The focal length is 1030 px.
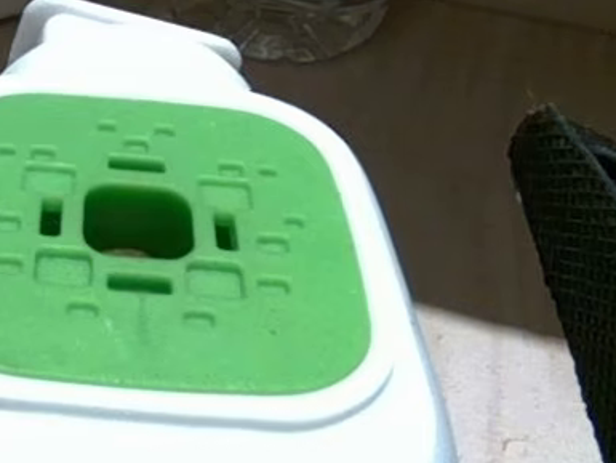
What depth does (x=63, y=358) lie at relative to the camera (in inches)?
2.72

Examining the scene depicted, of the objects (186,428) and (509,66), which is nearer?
(186,428)

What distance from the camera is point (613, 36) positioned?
0.364 metres

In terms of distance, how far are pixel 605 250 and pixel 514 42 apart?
0.809 feet

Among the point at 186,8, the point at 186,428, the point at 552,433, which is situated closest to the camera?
the point at 186,428

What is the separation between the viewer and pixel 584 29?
0.365 metres

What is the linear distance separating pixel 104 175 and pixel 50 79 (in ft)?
0.052

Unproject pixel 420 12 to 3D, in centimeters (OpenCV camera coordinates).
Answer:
(3.5, -7.3, 35.6)

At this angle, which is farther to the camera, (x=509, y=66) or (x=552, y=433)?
(x=509, y=66)

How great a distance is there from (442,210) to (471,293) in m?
0.030

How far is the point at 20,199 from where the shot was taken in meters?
0.079

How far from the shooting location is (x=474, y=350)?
0.788ft

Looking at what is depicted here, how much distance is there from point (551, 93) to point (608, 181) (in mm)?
222

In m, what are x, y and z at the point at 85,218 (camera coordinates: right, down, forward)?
(-0.018, -0.001, 0.082)

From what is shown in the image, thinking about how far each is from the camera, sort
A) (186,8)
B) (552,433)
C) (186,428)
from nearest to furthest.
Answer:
(186,428) < (552,433) < (186,8)

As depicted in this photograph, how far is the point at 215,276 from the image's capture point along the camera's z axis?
0.079 meters

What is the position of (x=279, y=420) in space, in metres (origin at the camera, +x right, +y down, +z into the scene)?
(-0.002, 0.012, 0.070)

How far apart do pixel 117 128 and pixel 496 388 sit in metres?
0.159

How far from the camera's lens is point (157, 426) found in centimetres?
6.8

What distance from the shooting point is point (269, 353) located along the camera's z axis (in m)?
0.074

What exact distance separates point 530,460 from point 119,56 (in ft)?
0.474

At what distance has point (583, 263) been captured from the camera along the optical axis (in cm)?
11.8
